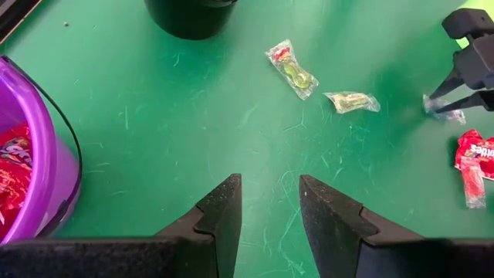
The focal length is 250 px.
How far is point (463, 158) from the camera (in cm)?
37.1
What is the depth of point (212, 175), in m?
0.286
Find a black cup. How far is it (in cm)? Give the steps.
Position in the image: (193, 19)
Endpoints: (154, 20), (227, 20)
Apparent span = 227 - 154 = 73 px
Real span ≈ 8.7 cm
Depth = focal length * real span / apparent span = 250 * 8.7 / 73 = 29.8 cm
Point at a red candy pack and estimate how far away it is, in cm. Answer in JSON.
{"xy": [475, 147], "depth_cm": 37.5}
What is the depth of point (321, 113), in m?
0.340
